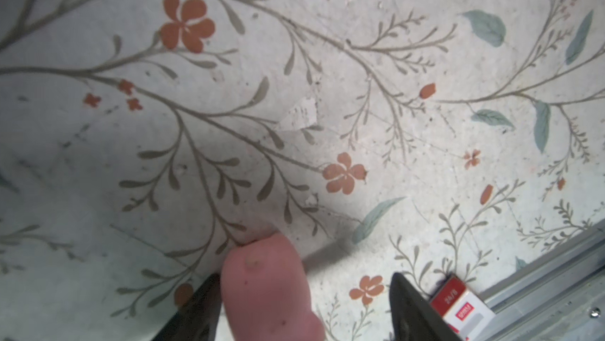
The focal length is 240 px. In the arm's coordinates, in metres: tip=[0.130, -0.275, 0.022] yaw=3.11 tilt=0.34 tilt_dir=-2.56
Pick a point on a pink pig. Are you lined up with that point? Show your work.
Pink pig: at (275, 324)
Spot straight below the gripper: (303, 289)
Error right in the picture: about -0.013 m
Error up in the picture: about 0.002 m
Picture right, in the arm's axes = (cos(yaw), sin(yaw)) = (cos(3.11), sin(3.11)) = (-1.000, 0.032)
Picture up, in the arm's axes = (-sin(yaw), cos(yaw)) = (-0.032, -1.000)
Move = error right * picture right + error up * picture up = -0.013 * (-1.000, 0.032) + 0.002 * (-0.032, -1.000) = (0.013, -0.002) m
Target = tip + move = (0.130, -0.275) + (0.013, -0.002) = (0.143, -0.277) m
Distance to move = sqrt(0.013^2 + (-0.002)^2) = 0.013 m
Lined up (within 0.02 m)? 0.013 < 0.02, so yes
